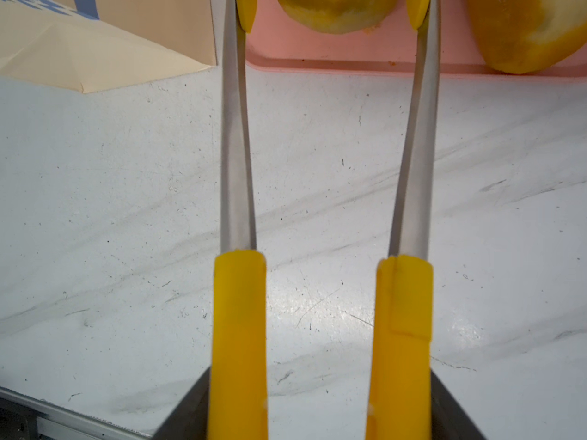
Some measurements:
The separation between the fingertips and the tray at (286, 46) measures nine inches.
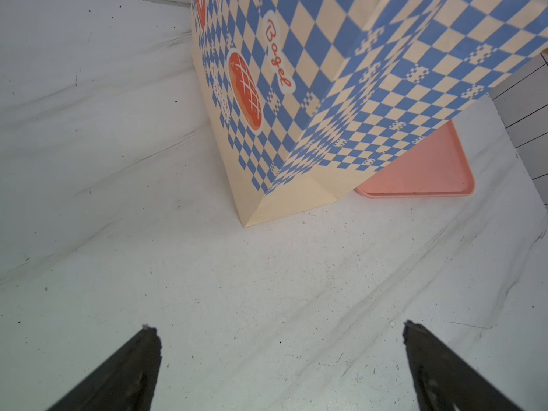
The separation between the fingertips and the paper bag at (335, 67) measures four inches.
